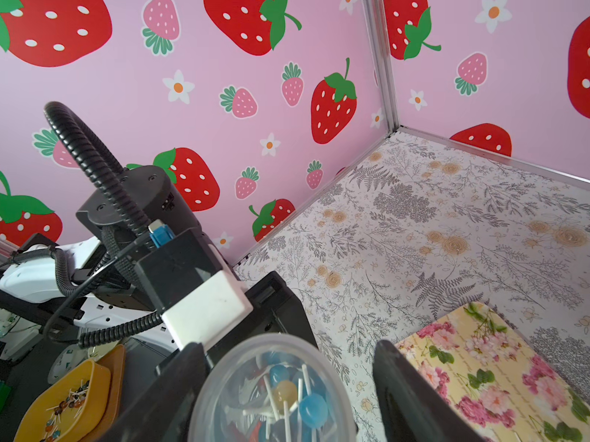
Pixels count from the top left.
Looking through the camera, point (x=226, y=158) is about 664 millimeters away.
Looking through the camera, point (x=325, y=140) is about 792 millimeters away.
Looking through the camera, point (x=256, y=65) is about 593 millimeters away.
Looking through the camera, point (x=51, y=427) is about 653 millimeters away.
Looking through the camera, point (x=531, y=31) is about 450 millimeters away.
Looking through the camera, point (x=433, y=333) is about 451 millimeters away.
